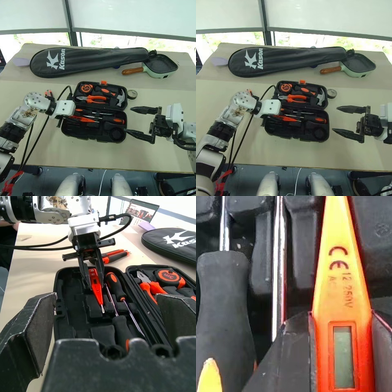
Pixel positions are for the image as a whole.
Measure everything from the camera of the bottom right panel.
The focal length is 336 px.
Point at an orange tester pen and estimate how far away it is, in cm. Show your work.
Pixel: (340, 346)
Edges: (313, 318), (371, 317)
Size in pixels = √((371 - 313)² + (318 - 317)²) = 58 px
Physical size ≈ 1.6 cm
Depth = focal length × physical size / size in pixels = 336 × 1.6 / 58 = 9.3 cm
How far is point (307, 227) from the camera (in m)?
0.115
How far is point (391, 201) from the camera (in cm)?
10.8
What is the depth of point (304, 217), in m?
0.116
